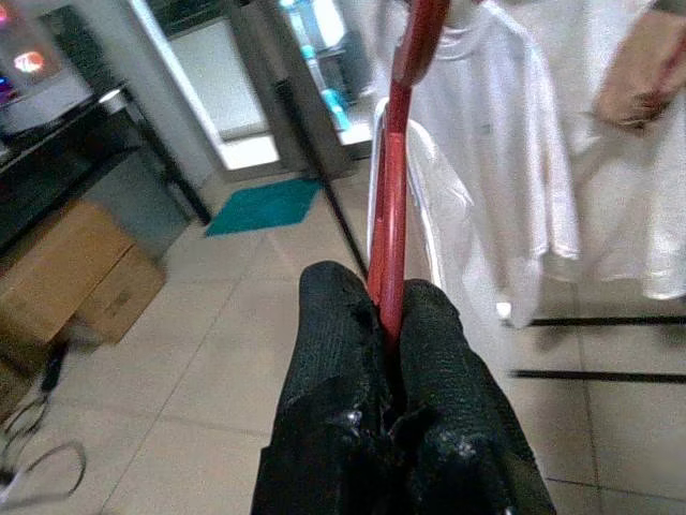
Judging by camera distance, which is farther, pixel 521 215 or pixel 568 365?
pixel 568 365

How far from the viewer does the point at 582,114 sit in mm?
522

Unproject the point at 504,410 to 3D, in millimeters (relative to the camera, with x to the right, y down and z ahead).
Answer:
(24, 23, 63)

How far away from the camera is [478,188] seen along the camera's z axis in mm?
676

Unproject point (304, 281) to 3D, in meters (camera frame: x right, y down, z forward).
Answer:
(-0.009, 0.007, 0.101)

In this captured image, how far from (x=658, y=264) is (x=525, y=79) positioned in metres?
0.306

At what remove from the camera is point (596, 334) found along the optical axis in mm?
959

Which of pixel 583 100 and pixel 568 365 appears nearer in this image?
pixel 583 100

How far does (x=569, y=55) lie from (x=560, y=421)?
0.697 meters

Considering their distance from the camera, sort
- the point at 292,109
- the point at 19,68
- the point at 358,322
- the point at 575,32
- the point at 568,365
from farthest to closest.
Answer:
the point at 19,68 > the point at 568,365 > the point at 292,109 > the point at 575,32 > the point at 358,322

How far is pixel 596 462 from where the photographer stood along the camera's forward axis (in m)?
0.803

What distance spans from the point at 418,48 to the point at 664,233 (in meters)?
0.622

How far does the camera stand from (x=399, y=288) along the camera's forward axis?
3.02 inches

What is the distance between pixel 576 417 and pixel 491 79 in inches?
27.06

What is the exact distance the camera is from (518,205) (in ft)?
2.090

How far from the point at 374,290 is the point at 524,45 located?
20.50 inches

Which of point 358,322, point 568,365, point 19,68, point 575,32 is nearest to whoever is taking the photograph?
point 358,322

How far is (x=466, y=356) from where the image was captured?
6.7cm

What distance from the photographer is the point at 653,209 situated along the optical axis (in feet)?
1.814

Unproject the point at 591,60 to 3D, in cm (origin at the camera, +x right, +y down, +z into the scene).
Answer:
(28.2, -21.5, 48.9)

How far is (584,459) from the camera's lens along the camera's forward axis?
813mm

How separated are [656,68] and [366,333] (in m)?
0.514

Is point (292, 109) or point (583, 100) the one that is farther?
point (292, 109)
